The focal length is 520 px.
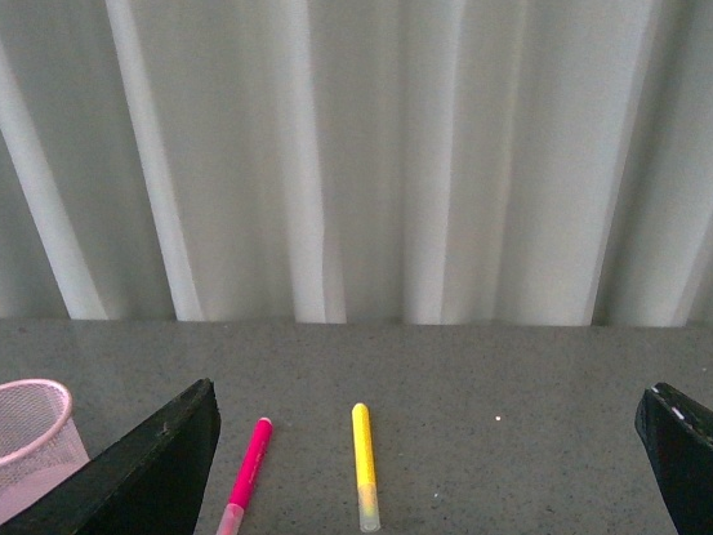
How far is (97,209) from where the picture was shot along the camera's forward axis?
621mm

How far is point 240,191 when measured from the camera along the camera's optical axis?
2.012 ft

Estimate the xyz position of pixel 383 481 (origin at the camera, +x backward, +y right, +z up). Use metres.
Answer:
(-0.429, 0.023, -0.182)

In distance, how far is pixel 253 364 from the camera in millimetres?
580

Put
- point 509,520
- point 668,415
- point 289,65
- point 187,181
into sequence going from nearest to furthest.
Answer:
point 668,415 < point 509,520 < point 289,65 < point 187,181

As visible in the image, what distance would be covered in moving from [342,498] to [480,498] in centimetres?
11.3

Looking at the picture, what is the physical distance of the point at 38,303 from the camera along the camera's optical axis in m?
0.711

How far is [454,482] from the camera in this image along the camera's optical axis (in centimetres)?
42.5

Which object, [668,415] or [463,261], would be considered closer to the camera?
[668,415]

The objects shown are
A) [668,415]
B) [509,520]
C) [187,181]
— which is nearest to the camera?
[668,415]

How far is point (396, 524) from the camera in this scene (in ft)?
1.288

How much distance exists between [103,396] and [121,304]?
174 millimetres

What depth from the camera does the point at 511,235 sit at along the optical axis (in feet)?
2.014

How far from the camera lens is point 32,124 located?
1.771ft

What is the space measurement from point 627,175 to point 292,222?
1.257 feet

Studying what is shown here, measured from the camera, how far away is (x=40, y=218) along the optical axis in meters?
0.599

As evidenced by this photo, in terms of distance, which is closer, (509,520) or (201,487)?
(201,487)

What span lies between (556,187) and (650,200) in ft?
0.377

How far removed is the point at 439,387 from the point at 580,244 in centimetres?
23.8

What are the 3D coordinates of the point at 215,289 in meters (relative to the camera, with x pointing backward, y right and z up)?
(-0.650, -0.175, -0.028)

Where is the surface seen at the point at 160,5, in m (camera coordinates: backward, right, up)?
(-0.486, -0.181, 0.242)

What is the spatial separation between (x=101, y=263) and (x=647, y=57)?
2.117 ft

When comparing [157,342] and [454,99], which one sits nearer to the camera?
[454,99]
